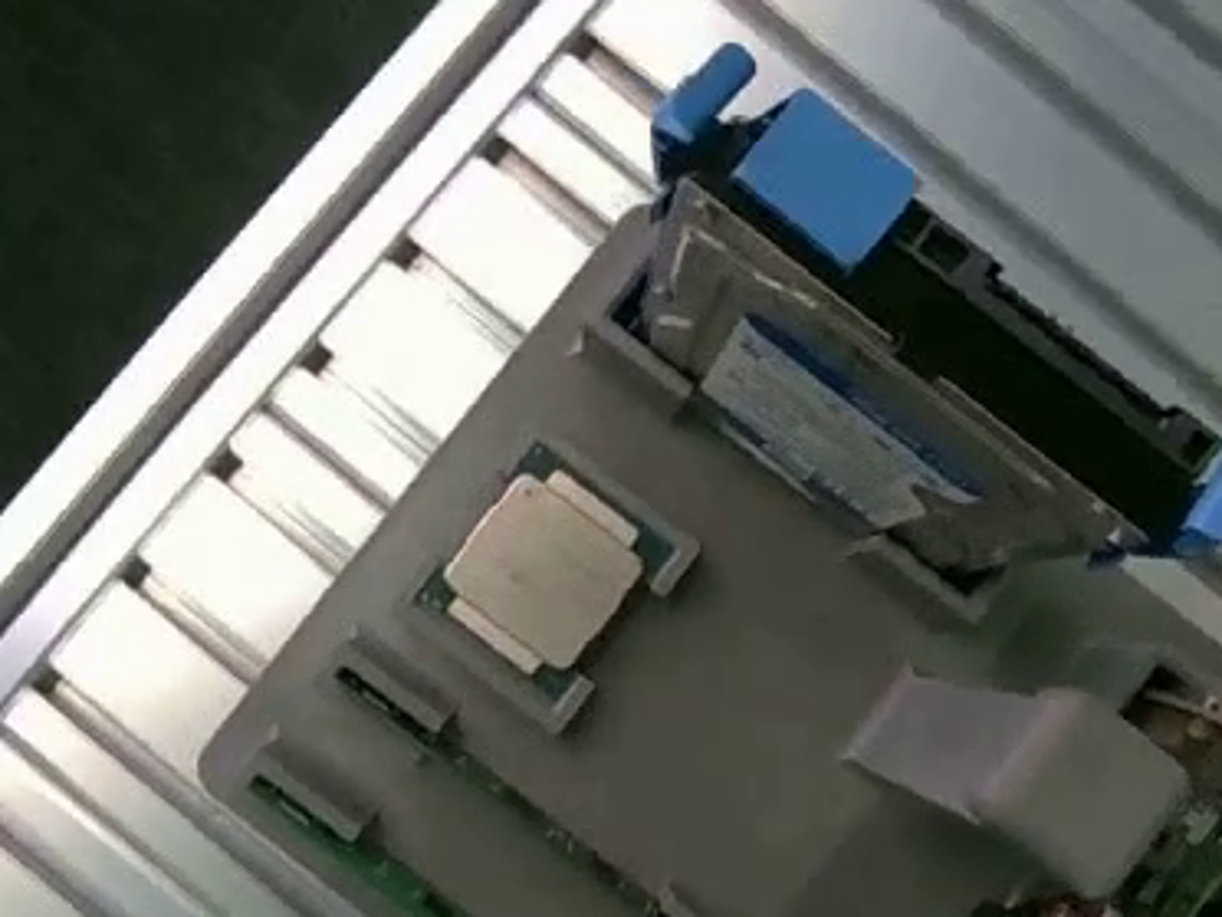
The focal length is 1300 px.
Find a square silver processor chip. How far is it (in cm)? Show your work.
Location: (543, 570)
Opposite edges: (489, 642), (596, 505)
Apparent size = √((596 − 489)² + (642 − 505)²) = 174 px
Actual size ≈ 4.7 cm
Depth = focal length × actual size / apparent size = 1300 × 4.7 / 174 = 35.1 cm
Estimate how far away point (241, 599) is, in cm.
36.9
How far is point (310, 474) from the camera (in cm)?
37.2
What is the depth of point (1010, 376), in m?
0.218
